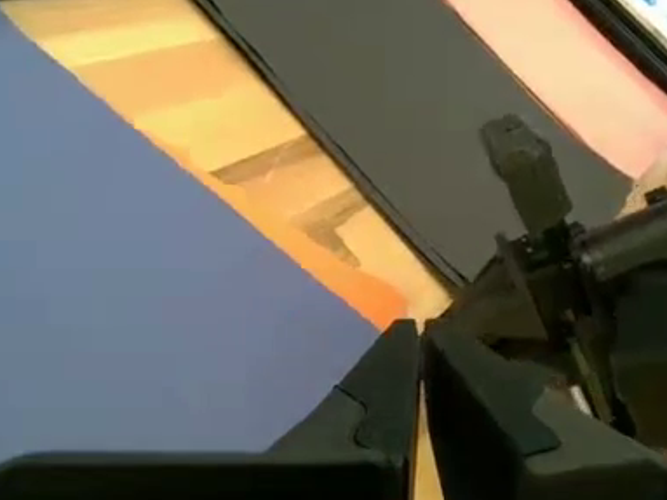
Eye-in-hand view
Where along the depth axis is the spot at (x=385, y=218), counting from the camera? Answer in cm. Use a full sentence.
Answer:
The distance from the camera to the spot at (x=385, y=218) is 33.9 cm.
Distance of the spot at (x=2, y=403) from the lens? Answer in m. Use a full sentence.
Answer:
The camera sees the spot at (x=2, y=403) at a depth of 0.208 m.
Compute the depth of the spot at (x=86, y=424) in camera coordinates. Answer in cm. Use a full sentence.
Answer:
From the lens, the spot at (x=86, y=424) is about 21.5 cm away.
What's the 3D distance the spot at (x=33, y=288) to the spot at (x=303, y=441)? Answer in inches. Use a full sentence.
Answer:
The real-world distance between the spot at (x=33, y=288) and the spot at (x=303, y=441) is approximately 8.2 in.
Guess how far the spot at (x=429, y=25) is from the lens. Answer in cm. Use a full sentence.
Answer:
The camera sees the spot at (x=429, y=25) at a depth of 48.6 cm.
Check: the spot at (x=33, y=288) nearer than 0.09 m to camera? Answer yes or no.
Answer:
no
